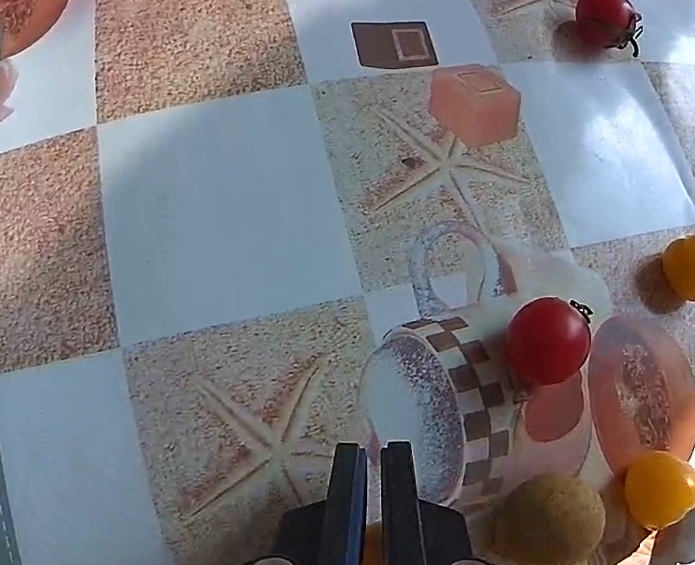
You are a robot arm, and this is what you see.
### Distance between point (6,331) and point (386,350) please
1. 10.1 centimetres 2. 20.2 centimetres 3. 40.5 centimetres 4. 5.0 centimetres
1

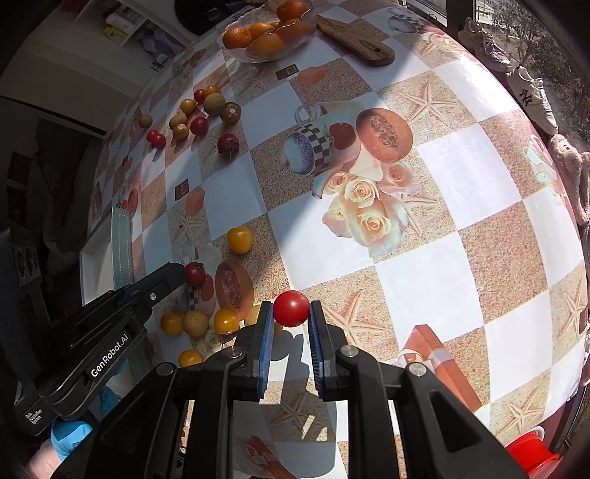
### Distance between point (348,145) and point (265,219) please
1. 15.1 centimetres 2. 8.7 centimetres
2

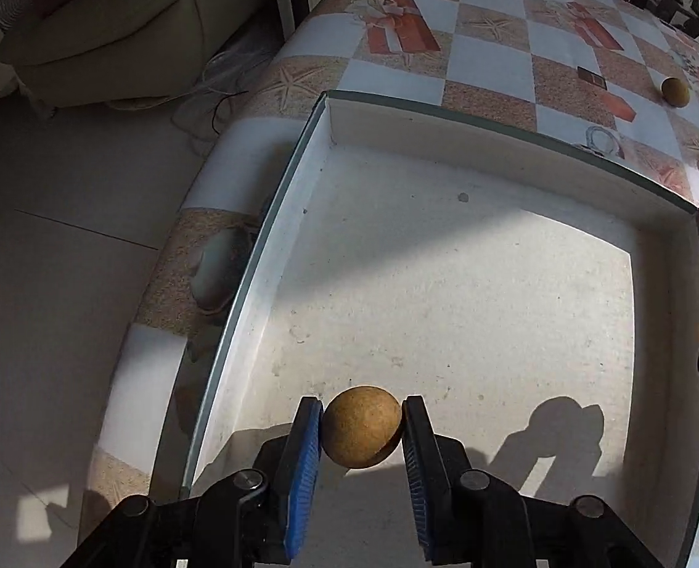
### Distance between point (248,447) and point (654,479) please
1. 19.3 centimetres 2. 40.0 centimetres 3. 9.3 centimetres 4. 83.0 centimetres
1

